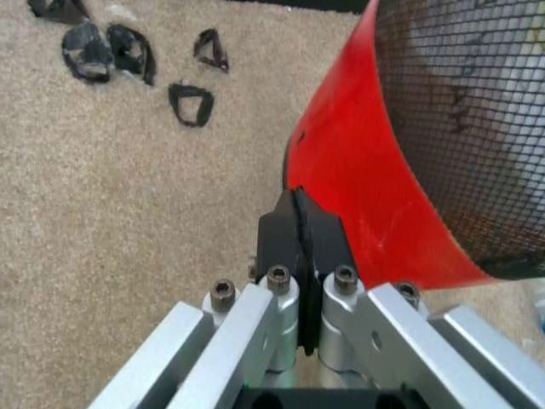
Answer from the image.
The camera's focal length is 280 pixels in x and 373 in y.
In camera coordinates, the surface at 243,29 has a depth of 49.3 centimetres.
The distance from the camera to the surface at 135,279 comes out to 33.8 centimetres.
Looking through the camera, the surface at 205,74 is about 44.5 centimetres away.
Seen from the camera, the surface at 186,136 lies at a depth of 41.0 centimetres.
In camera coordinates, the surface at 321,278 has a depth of 9.7 centimetres.
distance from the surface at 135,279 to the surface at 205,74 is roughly 25.7 centimetres
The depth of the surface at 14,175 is 31.7 centimetres.
